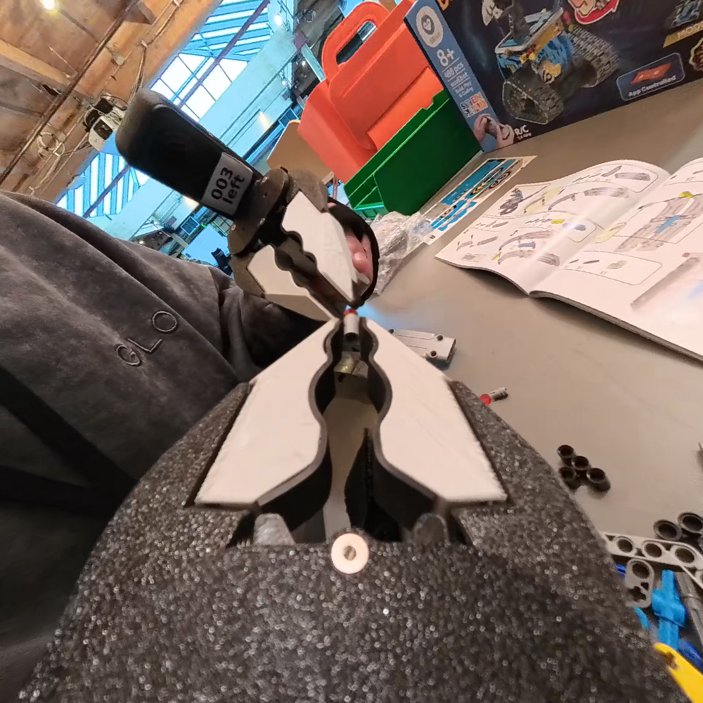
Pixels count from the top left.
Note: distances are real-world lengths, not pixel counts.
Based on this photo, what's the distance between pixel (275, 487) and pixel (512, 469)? approximately 52 mm
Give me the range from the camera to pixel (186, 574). approximately 49 mm
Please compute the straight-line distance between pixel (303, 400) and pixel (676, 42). approximately 457 mm
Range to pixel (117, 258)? approximately 326 mm
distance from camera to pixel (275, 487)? approximately 66 mm
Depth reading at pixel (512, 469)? approximately 69 mm
